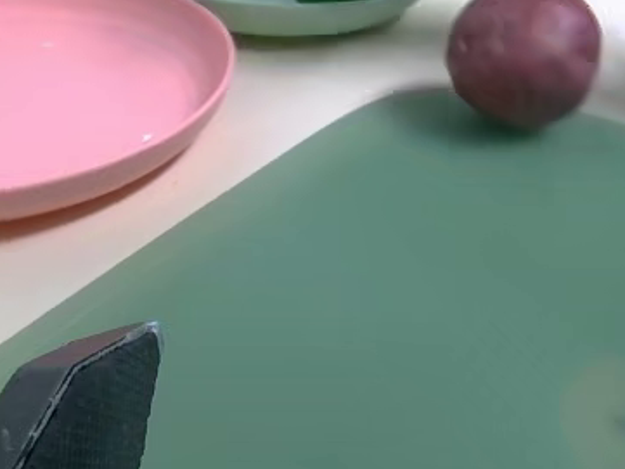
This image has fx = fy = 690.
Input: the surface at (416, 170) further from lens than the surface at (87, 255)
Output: yes
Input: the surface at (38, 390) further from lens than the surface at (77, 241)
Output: no
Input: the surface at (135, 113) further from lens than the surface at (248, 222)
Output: yes
